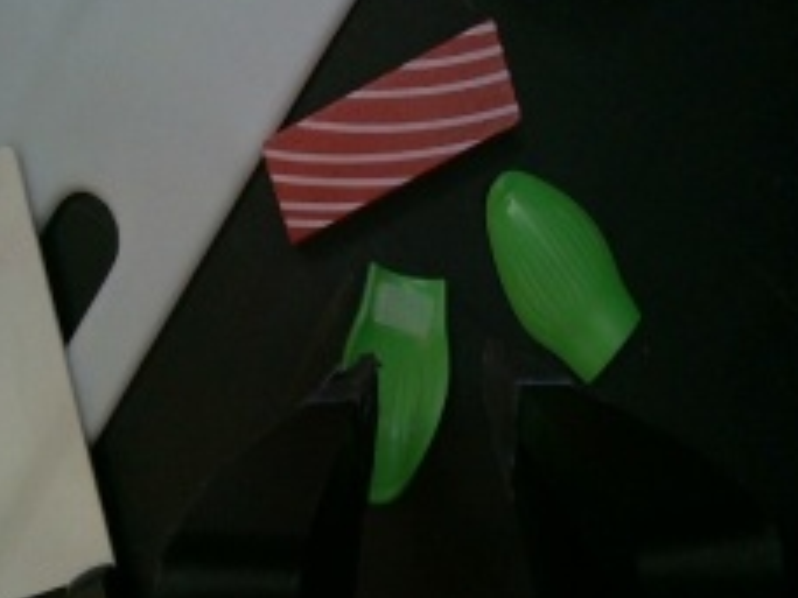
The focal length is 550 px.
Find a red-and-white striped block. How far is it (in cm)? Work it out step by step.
Pixel: (456, 96)
Edge pixels: (278, 193), (506, 69)
Apparent span = sqrt((506 - 278)^2 + (193 - 69)^2) = 260 px
Physical span ≈ 7.3 cm
Depth = focal length * physical span / apparent span = 550 * 7.3 / 260 = 15.4 cm
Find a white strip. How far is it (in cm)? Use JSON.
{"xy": [502, 110], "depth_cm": 16.4}
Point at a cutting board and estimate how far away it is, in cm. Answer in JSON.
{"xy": [138, 36], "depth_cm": 16.7}
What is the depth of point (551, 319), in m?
0.166
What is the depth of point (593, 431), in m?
0.095
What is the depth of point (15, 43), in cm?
16.6
